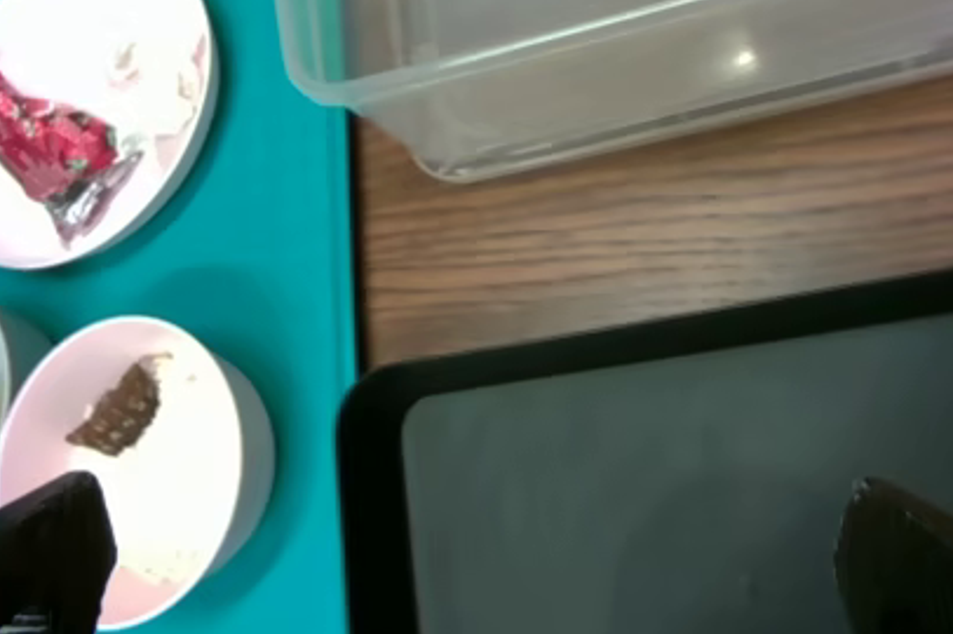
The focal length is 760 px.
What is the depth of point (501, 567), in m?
0.293
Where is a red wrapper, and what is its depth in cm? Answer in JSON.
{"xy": [50, 144], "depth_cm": 39.7}
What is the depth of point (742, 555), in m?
0.267
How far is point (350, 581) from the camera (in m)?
0.280
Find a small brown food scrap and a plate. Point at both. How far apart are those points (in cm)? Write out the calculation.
Small brown food scrap: pixel (125, 412), depth ≈ 33.7 cm
Plate: pixel (104, 5), depth ≈ 42.7 cm
Gap across the image ≈ 21.5 cm
Depth gap = 42.7 - 33.7 = 9.0 cm
Straight-line distance = sqrt(gap across the image^2 + depth gap^2) = sqrt(21.5^2 + 9.0^2) = 23.3 cm
